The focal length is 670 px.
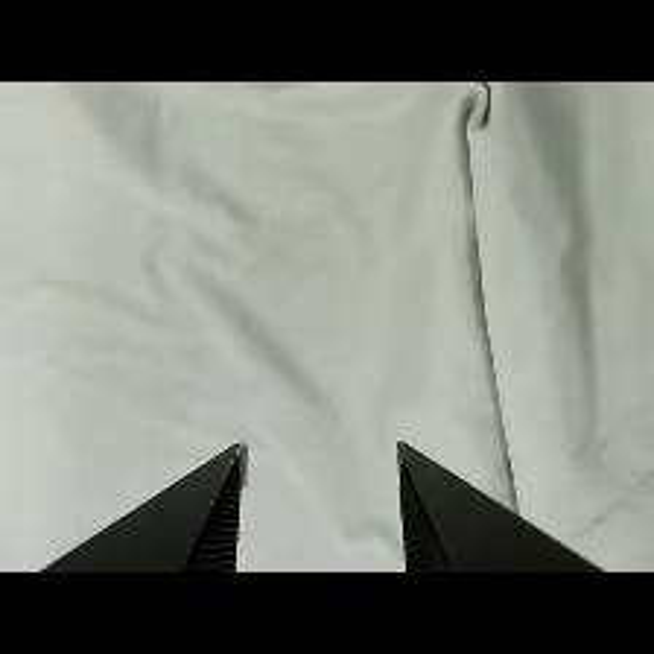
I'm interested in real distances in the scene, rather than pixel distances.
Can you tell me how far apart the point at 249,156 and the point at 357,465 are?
166 millimetres

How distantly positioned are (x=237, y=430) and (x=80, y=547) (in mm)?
253

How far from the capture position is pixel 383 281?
0.316 m

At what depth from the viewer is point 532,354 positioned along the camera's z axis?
0.288 metres

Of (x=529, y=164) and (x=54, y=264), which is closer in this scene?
(x=529, y=164)

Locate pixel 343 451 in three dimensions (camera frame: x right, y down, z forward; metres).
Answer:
(0.030, 0.045, 0.340)

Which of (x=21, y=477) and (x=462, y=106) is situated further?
(x=21, y=477)

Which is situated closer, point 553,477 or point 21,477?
point 553,477

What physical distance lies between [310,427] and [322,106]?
0.158 meters

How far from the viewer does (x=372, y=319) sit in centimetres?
32.2

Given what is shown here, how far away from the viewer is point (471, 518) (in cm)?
12.0

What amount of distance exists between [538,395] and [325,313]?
0.349 feet

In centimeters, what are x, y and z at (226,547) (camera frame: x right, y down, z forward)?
(-1.3, 4.1, 14.9)

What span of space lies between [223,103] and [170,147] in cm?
3.8

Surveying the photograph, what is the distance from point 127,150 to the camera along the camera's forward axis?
0.371 metres

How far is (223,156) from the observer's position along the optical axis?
1.134 ft

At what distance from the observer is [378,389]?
32.6 centimetres

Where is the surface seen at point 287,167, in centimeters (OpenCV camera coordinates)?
(0.2, -9.7, 33.1)

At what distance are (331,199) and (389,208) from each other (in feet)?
0.099

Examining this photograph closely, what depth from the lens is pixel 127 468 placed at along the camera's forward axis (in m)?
0.406

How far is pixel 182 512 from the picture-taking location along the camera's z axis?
0.415 feet
